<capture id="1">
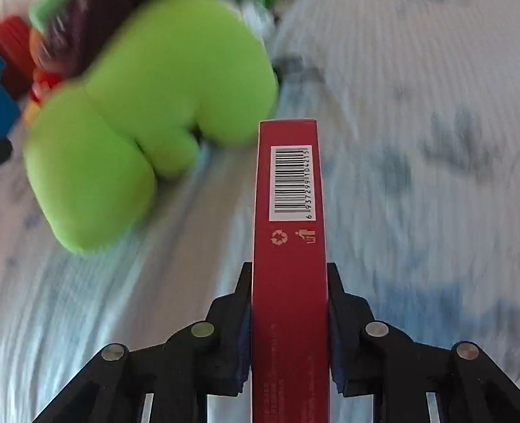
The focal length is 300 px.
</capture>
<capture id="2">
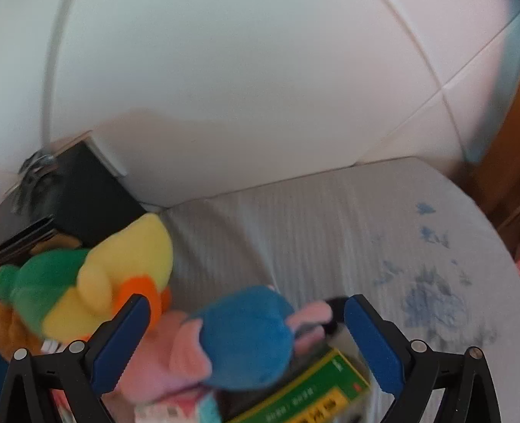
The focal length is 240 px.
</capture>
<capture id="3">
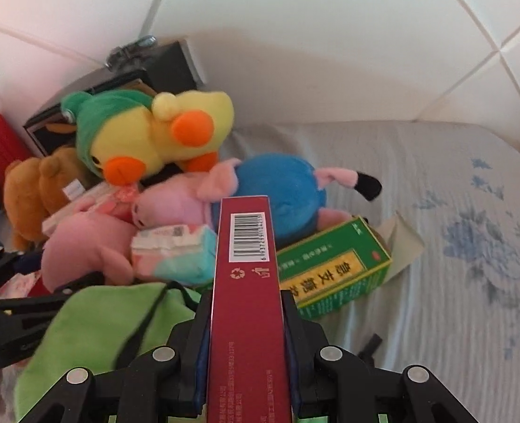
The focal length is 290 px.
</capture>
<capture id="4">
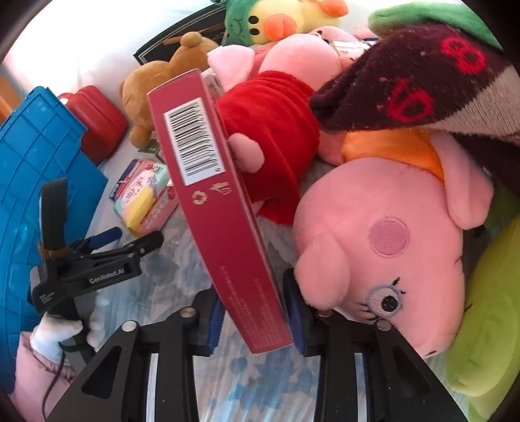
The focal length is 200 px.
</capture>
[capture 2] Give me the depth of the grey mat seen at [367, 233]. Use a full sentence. From the lens, the grey mat seen at [367, 233] is about 245 mm away.
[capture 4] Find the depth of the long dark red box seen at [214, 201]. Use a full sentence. The long dark red box seen at [214, 201] sits 71 mm from the camera.
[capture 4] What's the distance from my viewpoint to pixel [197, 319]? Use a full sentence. The picture puts pixel [197, 319] at a depth of 74 mm.
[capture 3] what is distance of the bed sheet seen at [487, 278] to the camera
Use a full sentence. The z-distance from the camera to the bed sheet seen at [487, 278] is 221 mm.
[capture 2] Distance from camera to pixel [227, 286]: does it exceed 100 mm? yes
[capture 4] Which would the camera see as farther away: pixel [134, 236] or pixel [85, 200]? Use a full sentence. Checking pixel [134, 236] against pixel [85, 200], the farther from the camera turns out to be pixel [85, 200].
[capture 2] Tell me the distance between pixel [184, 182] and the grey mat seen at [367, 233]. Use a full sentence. A straight line from pixel [184, 182] to the grey mat seen at [367, 233] would be 263 mm long.
